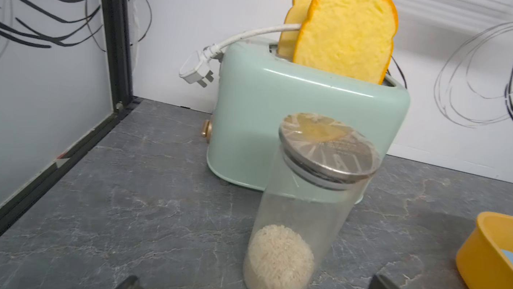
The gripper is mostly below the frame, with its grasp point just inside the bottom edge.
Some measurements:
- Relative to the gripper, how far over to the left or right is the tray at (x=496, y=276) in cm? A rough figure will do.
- For the tray at (x=496, y=276): 25cm right.
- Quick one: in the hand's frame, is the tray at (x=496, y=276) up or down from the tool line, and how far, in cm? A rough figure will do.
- The gripper should go 14cm down.
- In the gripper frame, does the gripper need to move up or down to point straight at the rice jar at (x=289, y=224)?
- It's down in the gripper's frame.
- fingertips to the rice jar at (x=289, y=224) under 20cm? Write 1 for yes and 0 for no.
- 1
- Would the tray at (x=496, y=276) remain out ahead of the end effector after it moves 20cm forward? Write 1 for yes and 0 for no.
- 0
